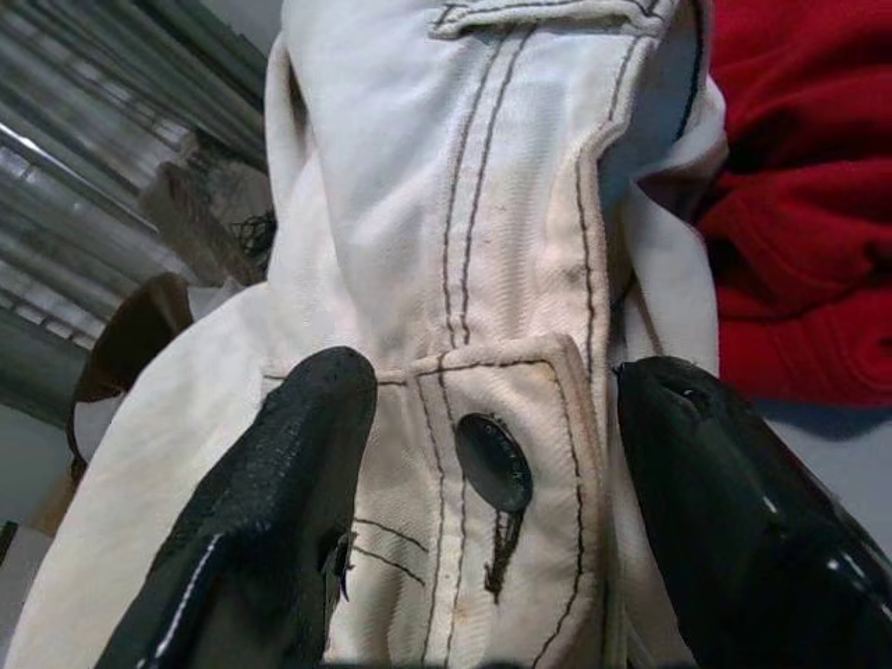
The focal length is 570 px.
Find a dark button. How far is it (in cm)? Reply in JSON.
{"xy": [491, 456], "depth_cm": 9.2}
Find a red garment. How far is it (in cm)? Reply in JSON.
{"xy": [797, 216], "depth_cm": 12.4}
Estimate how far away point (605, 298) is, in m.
0.091
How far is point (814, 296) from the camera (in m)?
0.129
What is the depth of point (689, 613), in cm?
7.8
